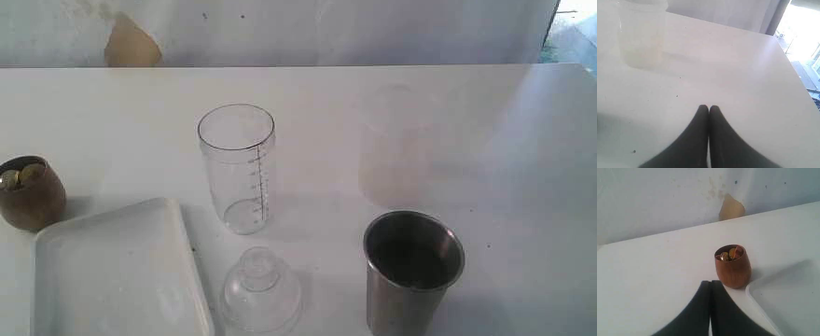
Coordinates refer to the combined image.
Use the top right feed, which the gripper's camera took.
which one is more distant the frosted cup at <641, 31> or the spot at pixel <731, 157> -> frosted cup at <641, 31>
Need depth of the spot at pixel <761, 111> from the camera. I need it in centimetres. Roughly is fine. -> 36
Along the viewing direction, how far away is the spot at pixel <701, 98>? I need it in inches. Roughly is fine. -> 14
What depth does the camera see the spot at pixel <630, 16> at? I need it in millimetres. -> 300
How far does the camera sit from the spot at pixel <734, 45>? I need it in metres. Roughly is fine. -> 0.57
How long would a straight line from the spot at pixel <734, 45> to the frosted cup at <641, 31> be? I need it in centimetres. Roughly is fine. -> 33
